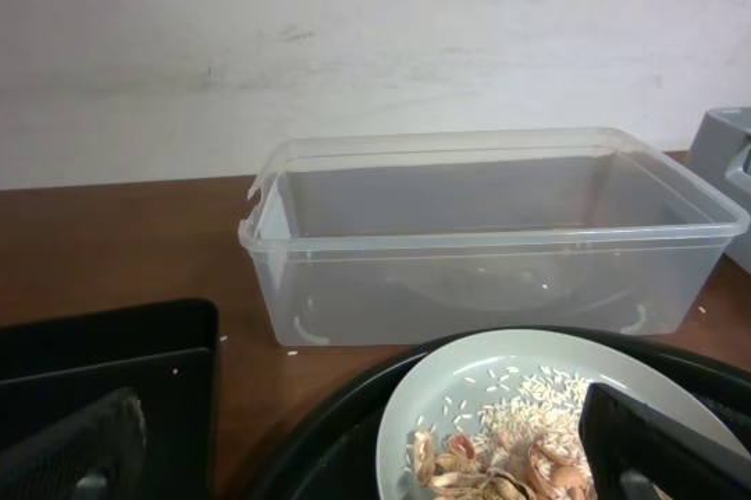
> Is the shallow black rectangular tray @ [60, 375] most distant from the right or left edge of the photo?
right
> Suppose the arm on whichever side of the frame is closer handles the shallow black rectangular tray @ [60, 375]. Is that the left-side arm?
yes
